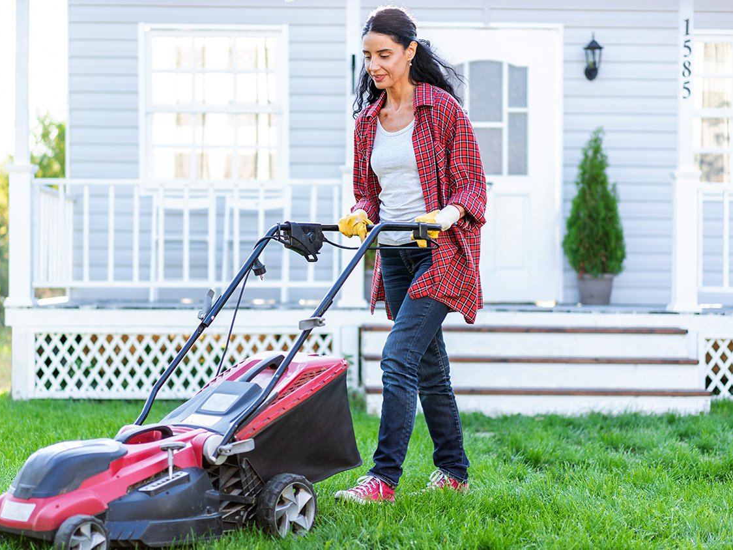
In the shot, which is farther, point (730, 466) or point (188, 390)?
point (188, 390)

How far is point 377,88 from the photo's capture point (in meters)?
3.18

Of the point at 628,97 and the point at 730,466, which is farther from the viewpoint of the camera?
the point at 628,97

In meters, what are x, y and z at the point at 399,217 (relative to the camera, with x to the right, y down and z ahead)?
(0.11, -0.19, 3.08)

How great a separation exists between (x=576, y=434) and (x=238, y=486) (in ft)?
7.67

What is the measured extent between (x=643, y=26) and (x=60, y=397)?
5024 mm

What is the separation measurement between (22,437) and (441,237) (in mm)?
2303

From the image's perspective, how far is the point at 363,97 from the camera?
3.25 m

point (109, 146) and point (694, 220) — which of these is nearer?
point (694, 220)

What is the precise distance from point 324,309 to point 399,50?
2.91ft

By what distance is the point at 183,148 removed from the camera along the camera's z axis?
22.7 ft

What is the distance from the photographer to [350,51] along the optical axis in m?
5.66

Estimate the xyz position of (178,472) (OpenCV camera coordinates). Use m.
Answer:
(-0.49, 0.52, 2.40)

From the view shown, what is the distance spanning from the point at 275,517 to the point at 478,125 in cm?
488

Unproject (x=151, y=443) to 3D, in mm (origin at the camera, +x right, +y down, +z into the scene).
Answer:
(-564, 442, 2393)

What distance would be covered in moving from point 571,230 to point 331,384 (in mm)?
4333

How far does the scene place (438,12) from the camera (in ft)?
22.9

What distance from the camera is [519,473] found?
357 centimetres

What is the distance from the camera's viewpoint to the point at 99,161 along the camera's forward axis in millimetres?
6837

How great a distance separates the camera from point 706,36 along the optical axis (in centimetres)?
712

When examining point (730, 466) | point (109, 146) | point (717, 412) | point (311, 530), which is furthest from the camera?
point (109, 146)

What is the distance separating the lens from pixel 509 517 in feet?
9.42

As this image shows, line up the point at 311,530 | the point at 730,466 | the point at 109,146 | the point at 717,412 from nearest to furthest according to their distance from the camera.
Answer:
1. the point at 311,530
2. the point at 730,466
3. the point at 717,412
4. the point at 109,146
